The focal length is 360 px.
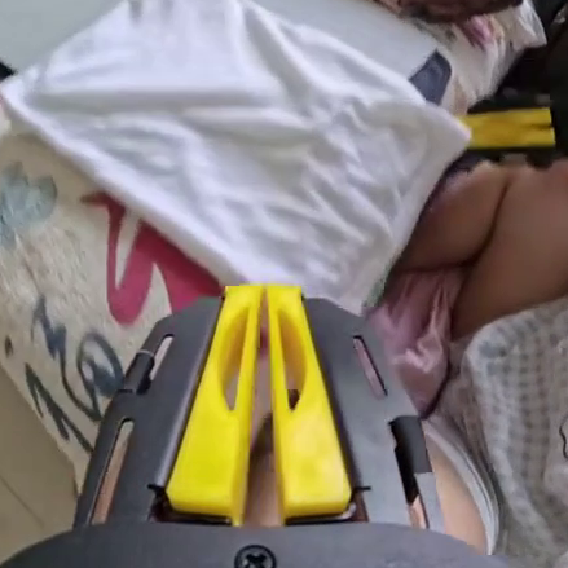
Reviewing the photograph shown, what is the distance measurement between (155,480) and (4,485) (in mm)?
753

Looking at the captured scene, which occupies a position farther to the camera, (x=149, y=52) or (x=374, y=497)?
(x=149, y=52)

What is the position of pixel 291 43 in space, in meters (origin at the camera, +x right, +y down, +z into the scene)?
(0.010, -0.232, 0.305)

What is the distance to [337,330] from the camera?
0.327 feet

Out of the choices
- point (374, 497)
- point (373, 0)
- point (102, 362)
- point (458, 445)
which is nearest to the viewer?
point (374, 497)

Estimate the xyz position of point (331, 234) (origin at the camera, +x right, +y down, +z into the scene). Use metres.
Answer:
(0.037, -0.037, 0.273)

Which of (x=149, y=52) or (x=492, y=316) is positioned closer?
(x=149, y=52)

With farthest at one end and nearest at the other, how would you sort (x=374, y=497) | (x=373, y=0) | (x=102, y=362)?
(x=373, y=0)
(x=102, y=362)
(x=374, y=497)

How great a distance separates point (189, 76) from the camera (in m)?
0.27

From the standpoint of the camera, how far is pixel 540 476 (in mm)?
276

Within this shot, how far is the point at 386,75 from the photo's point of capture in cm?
29.8

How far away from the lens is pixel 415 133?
0.959 ft

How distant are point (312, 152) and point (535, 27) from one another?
83.3 centimetres

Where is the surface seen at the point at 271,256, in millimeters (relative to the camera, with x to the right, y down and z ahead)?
(-9, -19, 259)

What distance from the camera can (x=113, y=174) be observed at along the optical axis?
0.791 feet

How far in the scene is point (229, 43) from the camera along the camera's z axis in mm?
297

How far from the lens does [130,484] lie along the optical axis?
0.198 ft

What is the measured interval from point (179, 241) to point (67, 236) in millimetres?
92

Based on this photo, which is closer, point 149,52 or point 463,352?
point 149,52

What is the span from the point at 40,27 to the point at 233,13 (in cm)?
26.6

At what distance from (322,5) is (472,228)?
1.323 ft

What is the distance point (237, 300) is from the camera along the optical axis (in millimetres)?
113

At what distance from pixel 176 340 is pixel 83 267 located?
0.19 metres
